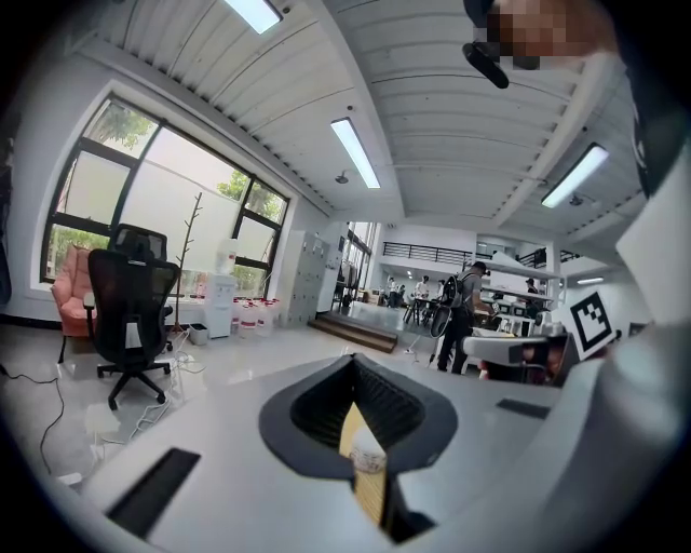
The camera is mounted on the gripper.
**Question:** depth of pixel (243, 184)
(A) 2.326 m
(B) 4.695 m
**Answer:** A

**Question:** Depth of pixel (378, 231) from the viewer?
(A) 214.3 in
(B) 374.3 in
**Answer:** A

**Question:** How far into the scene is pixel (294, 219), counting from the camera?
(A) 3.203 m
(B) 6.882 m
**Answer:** A

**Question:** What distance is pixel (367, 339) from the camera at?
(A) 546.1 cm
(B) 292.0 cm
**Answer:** B

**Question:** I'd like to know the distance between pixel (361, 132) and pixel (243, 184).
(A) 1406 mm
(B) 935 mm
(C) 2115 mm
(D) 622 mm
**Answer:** C

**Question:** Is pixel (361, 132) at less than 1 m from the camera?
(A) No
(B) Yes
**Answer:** A

